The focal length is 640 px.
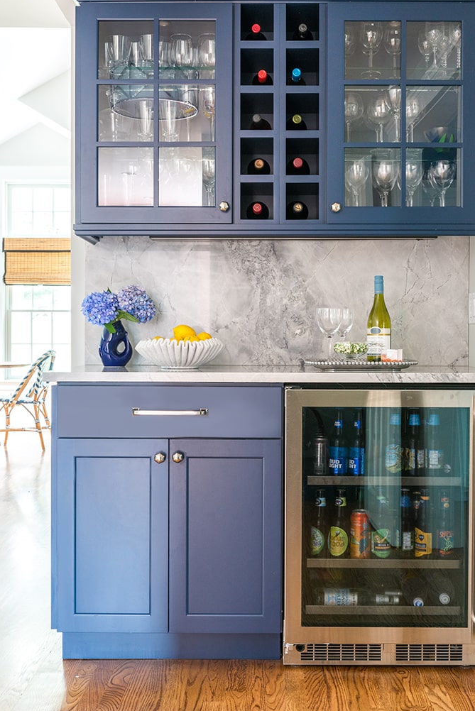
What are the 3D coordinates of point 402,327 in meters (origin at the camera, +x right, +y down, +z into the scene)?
(0.69, -0.12, 2.66)

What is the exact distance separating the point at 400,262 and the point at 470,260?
283 mm

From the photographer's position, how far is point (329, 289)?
105 inches

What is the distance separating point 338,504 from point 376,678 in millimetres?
556

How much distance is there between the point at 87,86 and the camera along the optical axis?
93.0 inches

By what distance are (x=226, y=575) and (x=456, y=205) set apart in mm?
1558

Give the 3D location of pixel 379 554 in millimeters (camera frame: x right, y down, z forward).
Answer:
(480, 673, 2166)

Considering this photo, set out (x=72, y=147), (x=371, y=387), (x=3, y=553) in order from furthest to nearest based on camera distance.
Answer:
(x=3, y=553)
(x=72, y=147)
(x=371, y=387)

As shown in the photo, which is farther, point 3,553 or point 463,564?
point 3,553

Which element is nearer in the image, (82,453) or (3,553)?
(82,453)

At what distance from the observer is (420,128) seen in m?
2.35

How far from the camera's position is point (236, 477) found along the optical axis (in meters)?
2.13

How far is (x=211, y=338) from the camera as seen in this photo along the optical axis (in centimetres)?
239

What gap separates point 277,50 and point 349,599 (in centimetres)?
197

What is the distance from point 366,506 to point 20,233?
21.5ft

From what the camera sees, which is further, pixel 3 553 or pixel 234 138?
pixel 3 553

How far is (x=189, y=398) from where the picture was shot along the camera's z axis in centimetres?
212

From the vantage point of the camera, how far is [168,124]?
2375 millimetres

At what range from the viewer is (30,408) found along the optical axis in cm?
736

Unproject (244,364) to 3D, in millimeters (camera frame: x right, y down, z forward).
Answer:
(30, 37, 2670)

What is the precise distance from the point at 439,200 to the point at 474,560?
4.22ft

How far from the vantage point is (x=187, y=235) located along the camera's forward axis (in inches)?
95.9

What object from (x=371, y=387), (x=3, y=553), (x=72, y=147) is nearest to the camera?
(x=371, y=387)
